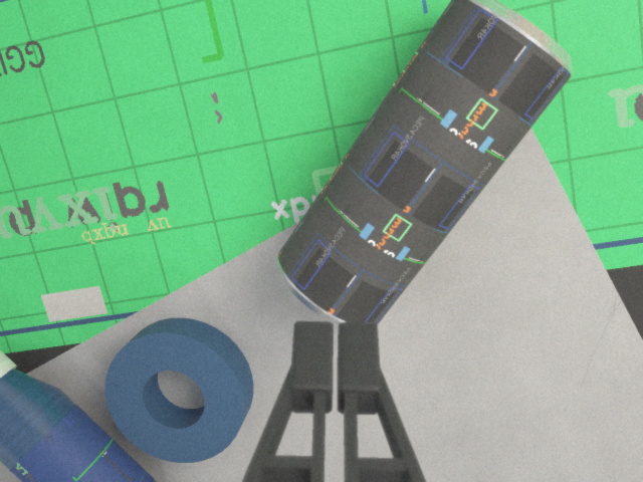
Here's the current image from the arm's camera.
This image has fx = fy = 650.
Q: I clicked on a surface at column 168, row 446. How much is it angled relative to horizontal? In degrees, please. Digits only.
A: 0
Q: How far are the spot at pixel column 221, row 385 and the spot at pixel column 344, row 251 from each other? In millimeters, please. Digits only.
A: 107
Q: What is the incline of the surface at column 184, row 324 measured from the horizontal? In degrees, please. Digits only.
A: 90
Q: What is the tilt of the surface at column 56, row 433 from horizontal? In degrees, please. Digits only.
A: 57
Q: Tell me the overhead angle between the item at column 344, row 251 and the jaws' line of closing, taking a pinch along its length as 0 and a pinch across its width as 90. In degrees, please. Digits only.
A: 57
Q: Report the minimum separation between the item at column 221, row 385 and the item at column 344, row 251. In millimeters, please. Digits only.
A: 59
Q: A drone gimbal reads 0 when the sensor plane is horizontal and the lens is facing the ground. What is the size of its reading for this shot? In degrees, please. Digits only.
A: 18
